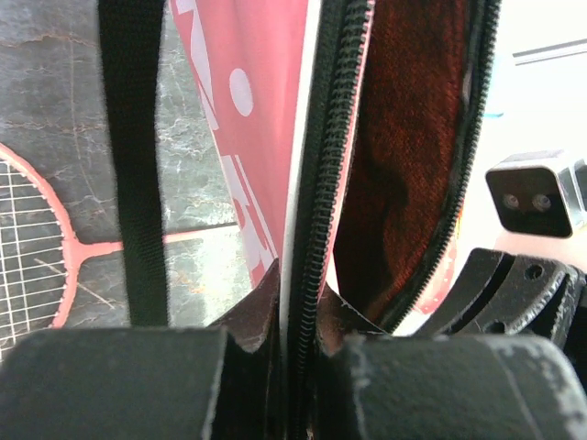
Q: Report the point-to-point distance between point (112, 193) and point (555, 343). (in m) Round it. Tell me briefly.
A: ~0.30m
Q: Report the point-to-point distance between point (537, 14) and point (481, 324). (in m) Round it. Tell me briefly.
A: ~0.66m
Q: Report the point-to-point distance between point (31, 118) and point (401, 402). (in m) Round it. Tell me briefly.
A: ~0.30m
